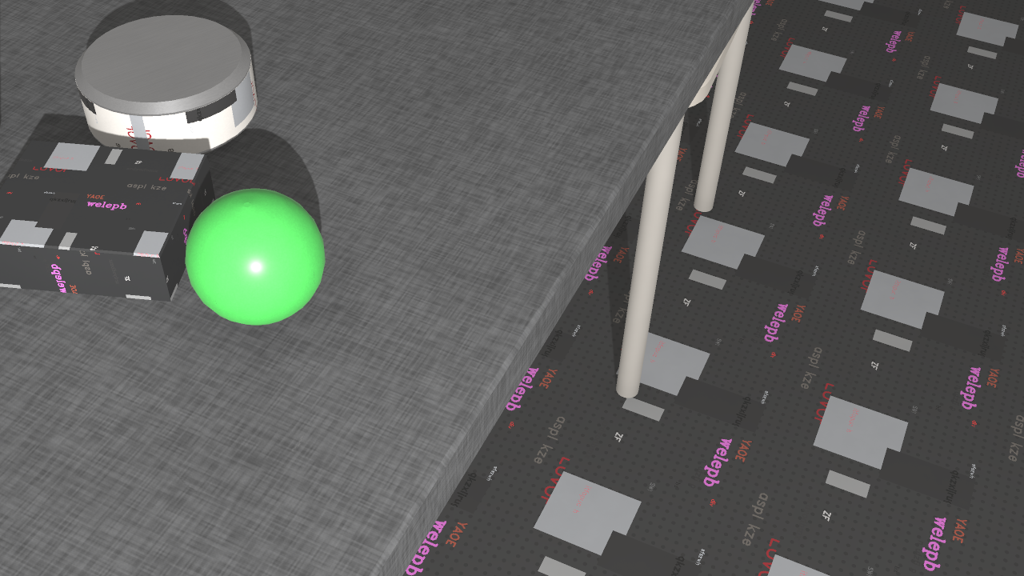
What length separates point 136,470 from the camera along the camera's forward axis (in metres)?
0.435

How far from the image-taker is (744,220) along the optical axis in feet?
5.458

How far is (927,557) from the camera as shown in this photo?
1270 millimetres

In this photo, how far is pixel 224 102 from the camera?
1.827 ft

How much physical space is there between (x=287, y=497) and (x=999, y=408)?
1213 millimetres

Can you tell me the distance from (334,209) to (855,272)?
3.897 ft

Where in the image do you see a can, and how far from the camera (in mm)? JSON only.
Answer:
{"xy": [167, 85], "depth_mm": 552}

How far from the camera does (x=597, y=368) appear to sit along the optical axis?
4.764 ft

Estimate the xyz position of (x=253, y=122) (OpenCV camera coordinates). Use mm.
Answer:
(-133, -85, 591)

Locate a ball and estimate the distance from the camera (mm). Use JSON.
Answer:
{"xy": [254, 257], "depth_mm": 451}

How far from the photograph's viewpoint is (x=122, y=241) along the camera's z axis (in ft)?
1.588

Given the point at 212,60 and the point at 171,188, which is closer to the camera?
the point at 171,188

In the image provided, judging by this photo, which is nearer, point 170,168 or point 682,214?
point 170,168

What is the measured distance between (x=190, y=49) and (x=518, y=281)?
0.687ft

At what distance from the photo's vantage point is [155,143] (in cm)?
55.4

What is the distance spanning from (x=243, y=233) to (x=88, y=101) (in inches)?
6.10

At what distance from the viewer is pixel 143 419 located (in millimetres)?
452

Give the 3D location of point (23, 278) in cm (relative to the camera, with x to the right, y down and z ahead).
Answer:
(-21.0, -0.4, 49.5)

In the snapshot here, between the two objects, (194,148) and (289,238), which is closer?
(289,238)
